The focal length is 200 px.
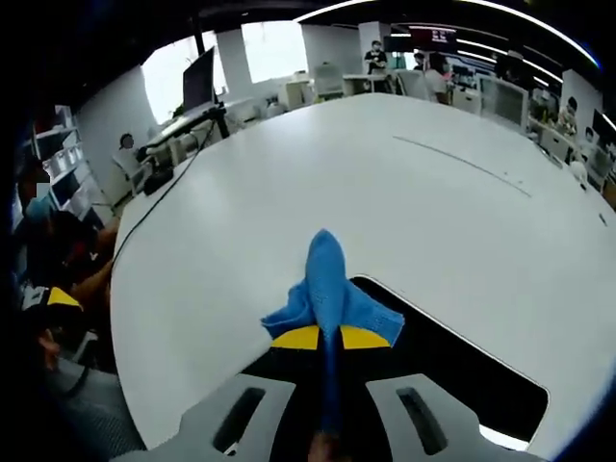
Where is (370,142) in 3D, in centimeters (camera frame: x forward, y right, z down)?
(34.1, 9.3, -17.1)

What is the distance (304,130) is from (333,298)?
0.435 meters

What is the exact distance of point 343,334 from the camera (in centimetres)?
9.1

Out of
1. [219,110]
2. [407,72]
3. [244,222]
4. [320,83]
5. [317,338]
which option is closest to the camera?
[317,338]

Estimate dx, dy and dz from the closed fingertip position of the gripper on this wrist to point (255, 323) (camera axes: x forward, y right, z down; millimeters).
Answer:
(14, -60, 13)

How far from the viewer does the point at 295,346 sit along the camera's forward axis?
0.267 feet

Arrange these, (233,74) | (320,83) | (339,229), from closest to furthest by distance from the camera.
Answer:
(339,229), (320,83), (233,74)

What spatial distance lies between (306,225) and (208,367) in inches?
6.39

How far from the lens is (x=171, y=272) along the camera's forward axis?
0.616 feet

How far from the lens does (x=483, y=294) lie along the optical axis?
12.5 cm

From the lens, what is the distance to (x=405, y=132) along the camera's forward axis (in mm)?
374

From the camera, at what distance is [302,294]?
0.128m

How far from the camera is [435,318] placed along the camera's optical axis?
0.407 ft

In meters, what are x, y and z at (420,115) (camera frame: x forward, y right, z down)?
(0.492, 0.309, -0.371)

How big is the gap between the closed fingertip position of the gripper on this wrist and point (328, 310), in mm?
23

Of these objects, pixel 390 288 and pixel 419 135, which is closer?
pixel 390 288

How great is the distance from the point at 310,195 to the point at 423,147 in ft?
0.794

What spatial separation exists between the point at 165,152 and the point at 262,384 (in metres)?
2.532

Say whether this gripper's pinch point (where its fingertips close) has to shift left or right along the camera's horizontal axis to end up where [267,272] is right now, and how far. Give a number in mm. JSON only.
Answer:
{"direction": "left", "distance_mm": 57}

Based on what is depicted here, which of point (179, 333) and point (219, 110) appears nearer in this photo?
point (179, 333)

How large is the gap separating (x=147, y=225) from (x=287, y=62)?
17.247 ft

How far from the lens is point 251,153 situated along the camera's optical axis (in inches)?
15.10

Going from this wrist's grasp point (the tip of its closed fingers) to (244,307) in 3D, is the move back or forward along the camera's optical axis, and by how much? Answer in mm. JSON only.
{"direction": "forward", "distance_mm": 25}

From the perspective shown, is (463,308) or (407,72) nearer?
(463,308)

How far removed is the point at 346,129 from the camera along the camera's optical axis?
41.1 centimetres

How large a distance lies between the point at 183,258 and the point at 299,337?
0.187 m

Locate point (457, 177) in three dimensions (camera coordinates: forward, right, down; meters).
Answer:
(0.241, 0.202, -0.085)
